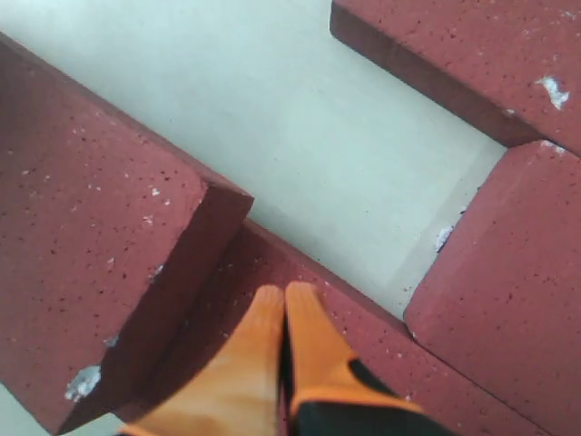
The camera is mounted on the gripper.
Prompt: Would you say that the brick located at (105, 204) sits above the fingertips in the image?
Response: yes

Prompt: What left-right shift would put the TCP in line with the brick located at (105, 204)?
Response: 7.2 centimetres to the left

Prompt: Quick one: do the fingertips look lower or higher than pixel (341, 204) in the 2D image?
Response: lower

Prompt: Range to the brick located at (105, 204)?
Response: 17.8 centimetres

